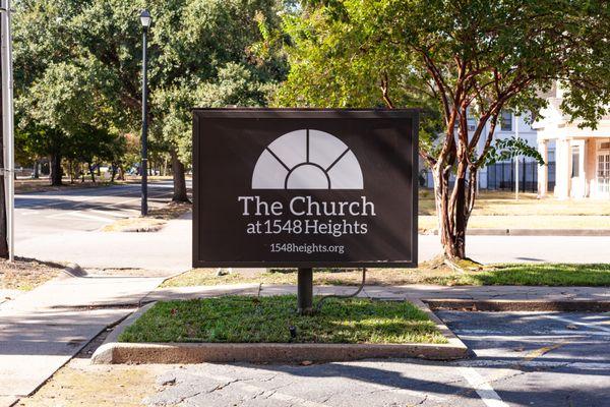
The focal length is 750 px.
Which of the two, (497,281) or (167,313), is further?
(497,281)

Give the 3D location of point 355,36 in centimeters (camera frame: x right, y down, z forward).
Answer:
(74, -246, 1105)

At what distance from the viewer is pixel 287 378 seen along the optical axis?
6227 millimetres

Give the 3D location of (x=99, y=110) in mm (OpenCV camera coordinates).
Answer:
(-9151, -4135, 33344)

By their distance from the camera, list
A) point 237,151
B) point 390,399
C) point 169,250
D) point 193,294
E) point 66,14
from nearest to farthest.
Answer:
point 390,399
point 237,151
point 193,294
point 169,250
point 66,14

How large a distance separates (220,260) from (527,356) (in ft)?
10.2

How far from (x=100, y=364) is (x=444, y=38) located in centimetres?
765

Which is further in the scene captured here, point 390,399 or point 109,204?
point 109,204

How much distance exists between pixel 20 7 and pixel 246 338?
31.2 metres

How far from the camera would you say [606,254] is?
16406 millimetres

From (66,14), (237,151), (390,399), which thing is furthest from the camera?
(66,14)

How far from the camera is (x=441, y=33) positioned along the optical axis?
38.5 ft

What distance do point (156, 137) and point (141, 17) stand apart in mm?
9607

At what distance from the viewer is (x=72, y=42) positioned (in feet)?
104

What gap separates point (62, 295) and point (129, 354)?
368 centimetres

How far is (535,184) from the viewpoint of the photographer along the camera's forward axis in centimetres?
5581

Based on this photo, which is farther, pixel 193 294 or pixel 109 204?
pixel 109 204

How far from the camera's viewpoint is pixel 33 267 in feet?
39.1

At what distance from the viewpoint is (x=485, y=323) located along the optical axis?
8.59 metres

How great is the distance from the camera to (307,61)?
40.9 ft

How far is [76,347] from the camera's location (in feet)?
23.6

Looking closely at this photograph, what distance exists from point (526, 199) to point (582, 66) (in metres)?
27.6

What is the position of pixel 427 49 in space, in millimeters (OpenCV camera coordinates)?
(1924, -2419, 11781)
